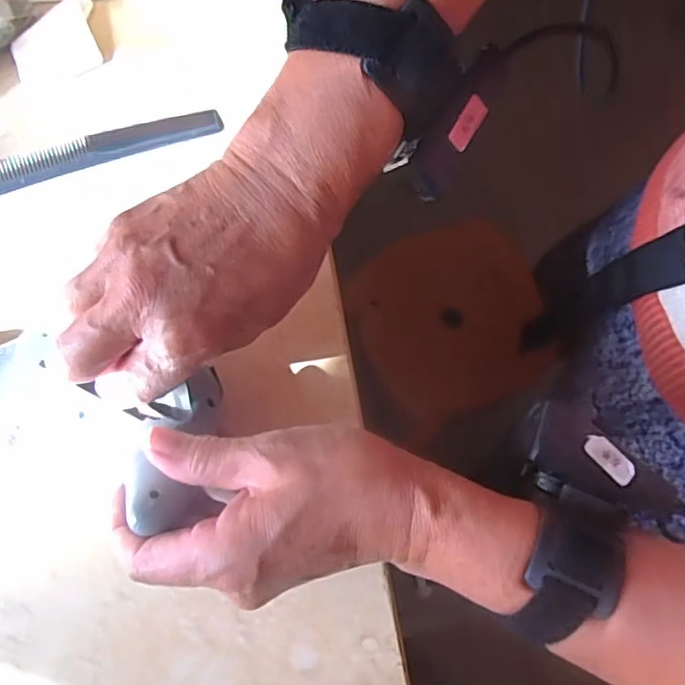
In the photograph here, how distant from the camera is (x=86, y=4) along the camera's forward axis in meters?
0.420

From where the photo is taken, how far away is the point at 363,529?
263 mm

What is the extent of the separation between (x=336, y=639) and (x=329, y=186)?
0.227m

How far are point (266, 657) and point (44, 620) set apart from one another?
0.116 metres

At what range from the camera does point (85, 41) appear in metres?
0.410

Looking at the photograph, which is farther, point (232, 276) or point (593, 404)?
point (593, 404)

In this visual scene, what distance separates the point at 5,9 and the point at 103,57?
0.065 m

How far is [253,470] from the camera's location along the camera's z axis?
0.887 ft

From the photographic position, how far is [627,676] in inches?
10.20

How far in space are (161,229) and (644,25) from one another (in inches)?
64.96

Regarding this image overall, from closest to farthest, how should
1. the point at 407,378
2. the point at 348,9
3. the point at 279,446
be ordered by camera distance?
the point at 348,9, the point at 279,446, the point at 407,378

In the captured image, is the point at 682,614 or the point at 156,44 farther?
the point at 156,44

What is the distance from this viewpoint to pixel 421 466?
0.273 meters

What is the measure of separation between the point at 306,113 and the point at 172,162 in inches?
7.60

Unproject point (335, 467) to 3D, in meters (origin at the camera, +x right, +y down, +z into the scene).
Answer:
(-0.003, 0.052, 0.262)

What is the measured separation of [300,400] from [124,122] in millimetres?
219

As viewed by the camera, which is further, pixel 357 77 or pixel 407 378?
pixel 407 378

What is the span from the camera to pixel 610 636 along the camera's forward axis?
251 millimetres

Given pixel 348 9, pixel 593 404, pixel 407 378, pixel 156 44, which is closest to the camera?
pixel 348 9

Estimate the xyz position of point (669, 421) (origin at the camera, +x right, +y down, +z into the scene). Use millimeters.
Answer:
(223, 54, 435)

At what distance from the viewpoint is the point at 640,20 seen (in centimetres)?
149.3

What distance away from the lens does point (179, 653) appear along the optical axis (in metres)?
0.320

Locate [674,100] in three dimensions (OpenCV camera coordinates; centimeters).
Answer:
(85.3, -62.4, 161.6)
